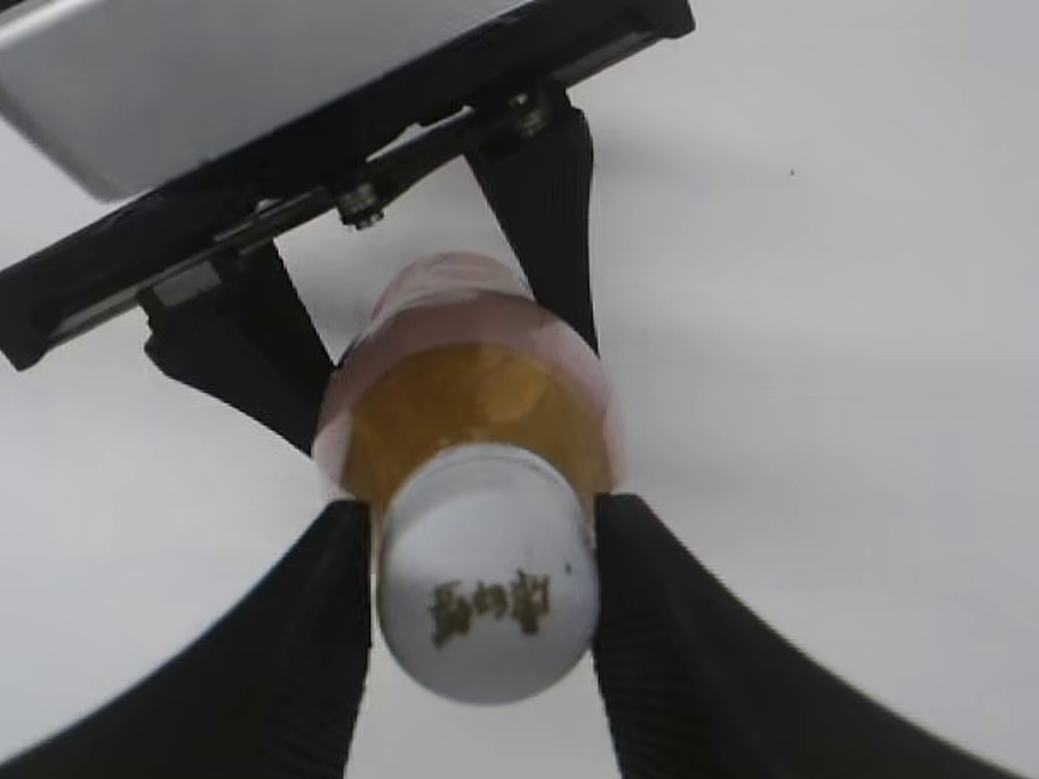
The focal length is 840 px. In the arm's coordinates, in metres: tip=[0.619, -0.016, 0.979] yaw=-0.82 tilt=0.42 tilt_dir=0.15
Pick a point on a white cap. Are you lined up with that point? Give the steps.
White cap: pixel (487, 591)
Going straight down, the gripper lands at: (488, 555)
Offset right in the picture ≈ -0.005 m
Offset up in the picture ≈ 0.001 m
Picture right, in the arm's axes = (cos(yaw), sin(yaw)) = (cos(-0.82), sin(-0.82)) = (0.682, -0.731)
Picture up, in the arm's axes = (-sin(yaw), cos(yaw)) = (0.731, 0.682)
Move = offset right × picture right + offset up × picture up = -0.005 × (0.682, -0.731) + 0.001 × (0.731, 0.682) = (-0.003, 0.004) m
Goal = tip + move = (0.619, -0.016) + (-0.003, 0.004) = (0.616, -0.012) m
Length of the move = √((-0.003)² + 0.004²) = 0.005 m
Lined up (within 0.02 m)? 0.005 < 0.02, so yes
